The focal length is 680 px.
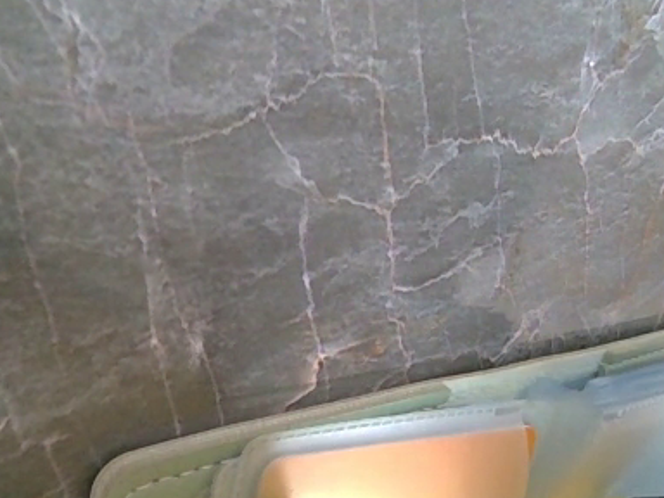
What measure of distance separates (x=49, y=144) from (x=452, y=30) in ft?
0.18

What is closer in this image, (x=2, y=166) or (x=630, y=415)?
(x=2, y=166)

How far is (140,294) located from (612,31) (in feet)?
0.28

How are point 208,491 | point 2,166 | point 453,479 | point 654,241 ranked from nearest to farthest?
point 2,166
point 208,491
point 453,479
point 654,241

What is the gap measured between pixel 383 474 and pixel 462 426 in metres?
0.02

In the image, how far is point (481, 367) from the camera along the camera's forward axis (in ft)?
0.39

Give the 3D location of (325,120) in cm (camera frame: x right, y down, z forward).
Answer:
(-0.1, -1.5, 8.3)

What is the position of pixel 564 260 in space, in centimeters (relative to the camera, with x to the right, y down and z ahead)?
(4.1, 0.2, 12.4)

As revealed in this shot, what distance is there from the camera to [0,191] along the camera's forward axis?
0.06 meters

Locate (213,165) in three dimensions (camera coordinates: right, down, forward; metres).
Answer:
(-0.013, -0.009, 0.075)

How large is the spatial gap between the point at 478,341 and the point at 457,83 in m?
0.04

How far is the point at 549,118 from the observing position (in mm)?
110

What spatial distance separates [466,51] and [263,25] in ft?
0.11

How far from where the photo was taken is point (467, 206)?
104 millimetres

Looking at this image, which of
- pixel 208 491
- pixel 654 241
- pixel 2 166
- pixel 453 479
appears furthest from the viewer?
pixel 654 241

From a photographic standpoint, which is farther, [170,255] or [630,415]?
[630,415]

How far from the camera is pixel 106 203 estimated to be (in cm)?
6.8

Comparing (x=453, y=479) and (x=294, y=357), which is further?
(x=453, y=479)

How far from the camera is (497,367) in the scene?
0.395 ft

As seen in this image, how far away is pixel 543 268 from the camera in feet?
0.40

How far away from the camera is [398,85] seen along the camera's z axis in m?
0.09

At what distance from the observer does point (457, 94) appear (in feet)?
0.32
